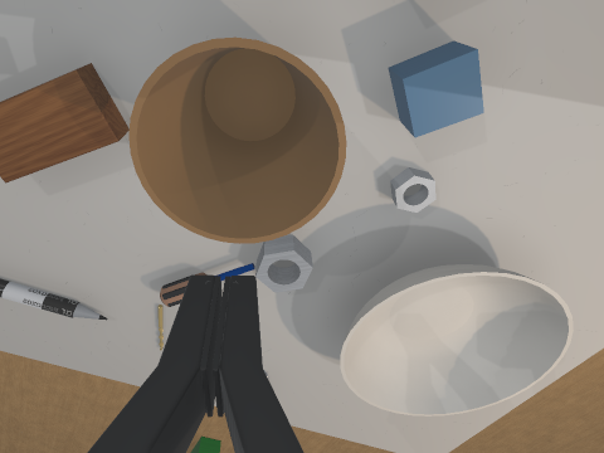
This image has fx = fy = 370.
Input: does the nut @ (288, 273) sit further than 60 cm away from the lens
Return a boolean.
Output: false
Input: Which lies at a shorter distance from the camera: the block @ (438, 88) or the screwdriver @ (178, 287)? Reply in plain English.
Output: The block is nearer.
Input: Tell me how far into the scene the cup @ (237, 140) sits, measured from the camera. Reply in plain English.
Output: Approximately 23.6 cm.
Input: What's the camera's distance to point (418, 152)? Reply in plain English.
Output: Close to 25.6 cm.
Input: Please report the distance between the lens and the bowl @ (454, 340). Reply in plain English.
Output: I'd estimate 35.8 cm.
Input: depth from camera for point (443, 244)
Reply in plain English.
Output: I'd say 30.1 cm.
Input: Range to point (417, 76)? Reply in plain English.
Output: I'd say 19.9 cm.
Input: What's the depth to point (22, 342)? Reply in plain English.
Output: It's roughly 33.9 cm from the lens.
